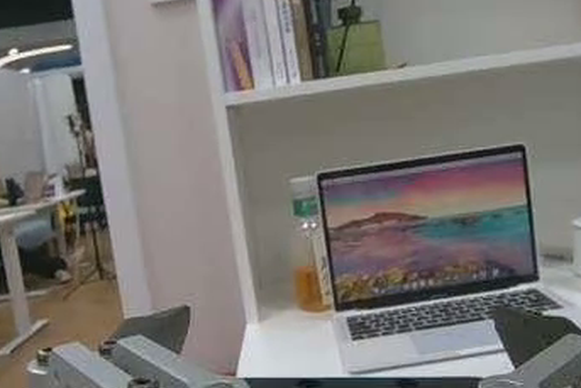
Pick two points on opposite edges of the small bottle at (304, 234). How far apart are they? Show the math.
Physical size ≈ 20.2 cm
Endpoints: (301, 178), (310, 310)
Size in pixels = √((310 − 301)² + (310 − 178)²) = 132 px
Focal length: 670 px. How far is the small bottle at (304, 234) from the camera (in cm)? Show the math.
Distance from the camera = focal length × physical size / size in pixels = 670 × 20.2 / 132 = 102.5 cm
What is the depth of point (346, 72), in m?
1.09
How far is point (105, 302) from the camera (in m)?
4.56
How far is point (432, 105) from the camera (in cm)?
122.3
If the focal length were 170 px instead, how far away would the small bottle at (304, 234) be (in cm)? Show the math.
Distance from the camera = focal length × physical size / size in pixels = 170 × 20.2 / 132 = 26.0 cm
